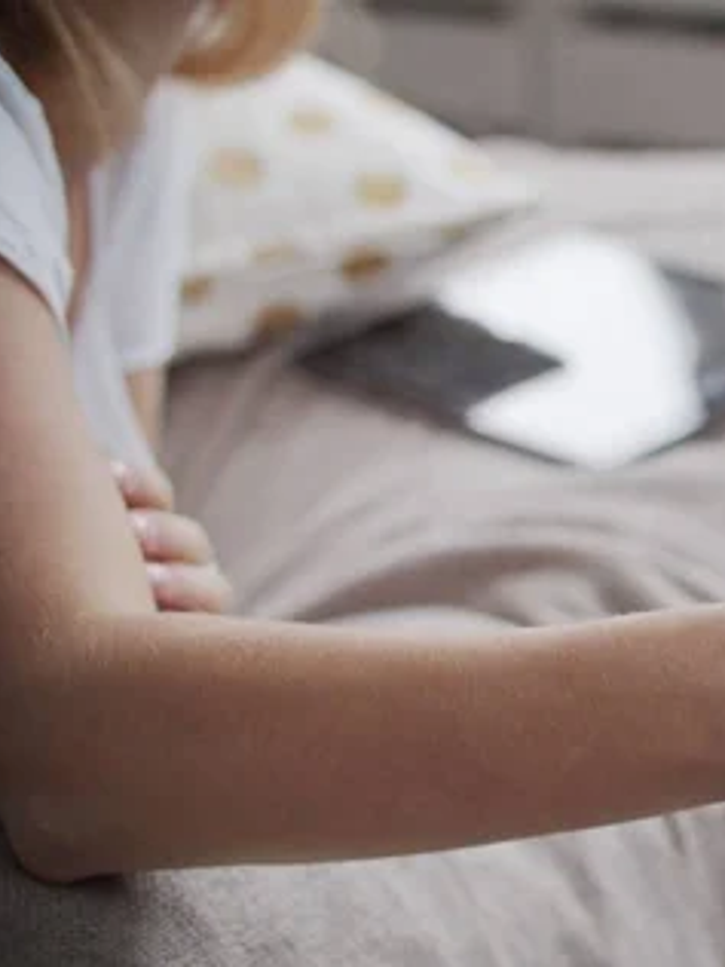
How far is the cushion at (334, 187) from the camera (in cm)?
162.5
